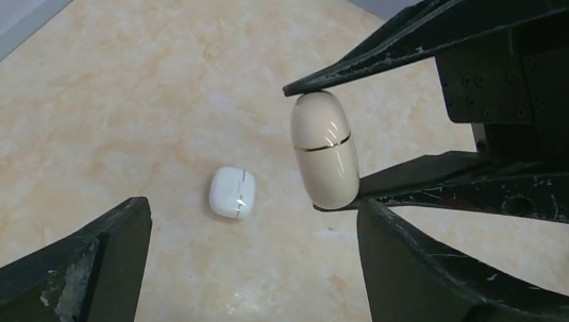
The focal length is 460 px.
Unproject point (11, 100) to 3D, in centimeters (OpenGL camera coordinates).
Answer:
(-28.4, 6.3, -45.3)

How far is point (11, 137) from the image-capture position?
43.4cm

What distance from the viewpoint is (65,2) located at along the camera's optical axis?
545mm

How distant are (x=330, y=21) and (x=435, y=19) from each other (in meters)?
0.533

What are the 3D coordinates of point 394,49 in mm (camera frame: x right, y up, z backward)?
(41, 42, -176)

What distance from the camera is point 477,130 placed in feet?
0.733

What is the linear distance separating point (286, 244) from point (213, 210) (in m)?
0.083

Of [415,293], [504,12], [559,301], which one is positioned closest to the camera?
[559,301]

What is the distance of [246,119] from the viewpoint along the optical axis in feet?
1.766

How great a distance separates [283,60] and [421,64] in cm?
22.1

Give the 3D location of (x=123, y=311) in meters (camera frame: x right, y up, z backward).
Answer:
(-0.043, -0.040, -0.120)

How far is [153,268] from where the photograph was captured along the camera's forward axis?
0.417 metres

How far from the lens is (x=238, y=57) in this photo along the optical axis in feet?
1.917

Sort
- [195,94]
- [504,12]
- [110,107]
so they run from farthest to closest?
[195,94] > [110,107] > [504,12]

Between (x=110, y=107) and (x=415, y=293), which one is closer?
(x=415, y=293)

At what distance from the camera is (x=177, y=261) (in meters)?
0.428

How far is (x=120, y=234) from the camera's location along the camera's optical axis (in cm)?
11.5

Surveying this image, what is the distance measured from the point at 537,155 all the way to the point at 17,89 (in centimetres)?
47.4

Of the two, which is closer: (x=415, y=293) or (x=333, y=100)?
(x=415, y=293)

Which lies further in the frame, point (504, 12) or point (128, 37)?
point (128, 37)

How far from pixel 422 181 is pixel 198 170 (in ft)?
1.087

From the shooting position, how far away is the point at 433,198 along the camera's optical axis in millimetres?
184

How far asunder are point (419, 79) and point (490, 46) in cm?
49.7
